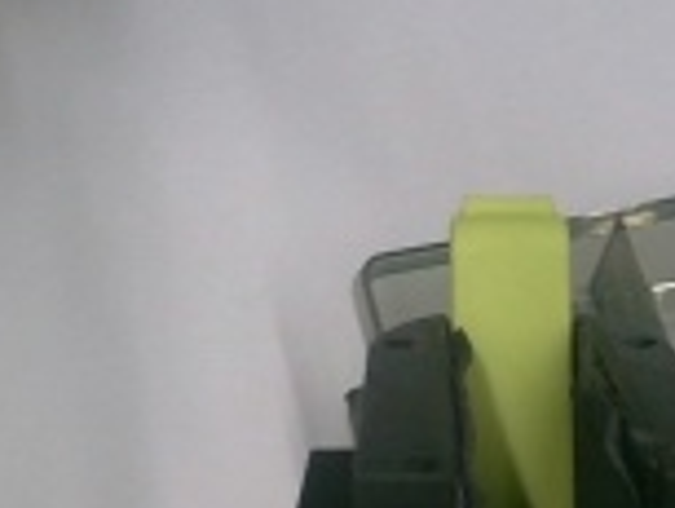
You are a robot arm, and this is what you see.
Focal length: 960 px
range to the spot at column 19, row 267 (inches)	10.7
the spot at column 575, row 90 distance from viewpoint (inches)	11.8
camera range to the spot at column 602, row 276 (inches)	9.2
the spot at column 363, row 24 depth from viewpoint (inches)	12.4
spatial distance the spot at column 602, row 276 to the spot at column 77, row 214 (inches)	5.8
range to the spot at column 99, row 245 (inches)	10.8
